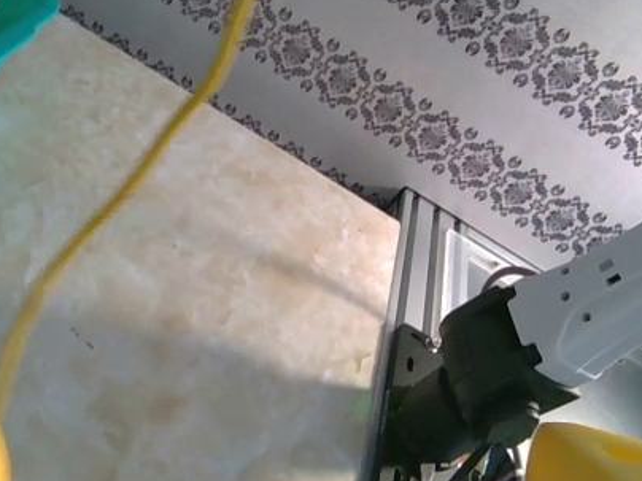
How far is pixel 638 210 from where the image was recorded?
0.72 meters

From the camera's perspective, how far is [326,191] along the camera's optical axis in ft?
2.18

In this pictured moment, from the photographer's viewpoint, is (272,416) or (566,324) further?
(272,416)

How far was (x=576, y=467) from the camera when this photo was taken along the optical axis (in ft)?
0.28

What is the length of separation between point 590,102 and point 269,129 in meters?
0.34

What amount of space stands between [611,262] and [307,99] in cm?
41.0

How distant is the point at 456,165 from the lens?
724mm

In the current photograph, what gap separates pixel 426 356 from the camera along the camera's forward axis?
57.5cm

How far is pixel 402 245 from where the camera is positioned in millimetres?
677

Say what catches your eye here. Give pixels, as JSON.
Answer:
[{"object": "yellow cable", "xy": [180, 124]}]

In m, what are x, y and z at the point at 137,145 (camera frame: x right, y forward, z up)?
(-0.168, 0.557, 0.087)

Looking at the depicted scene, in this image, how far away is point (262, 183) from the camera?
617mm

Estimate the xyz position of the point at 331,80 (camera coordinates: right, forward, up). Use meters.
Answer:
(0.010, 0.686, 0.176)

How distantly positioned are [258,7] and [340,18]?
8.8 cm

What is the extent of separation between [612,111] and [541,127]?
0.07 metres

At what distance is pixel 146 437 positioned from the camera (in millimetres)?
394

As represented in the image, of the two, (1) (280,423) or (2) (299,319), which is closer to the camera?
(1) (280,423)
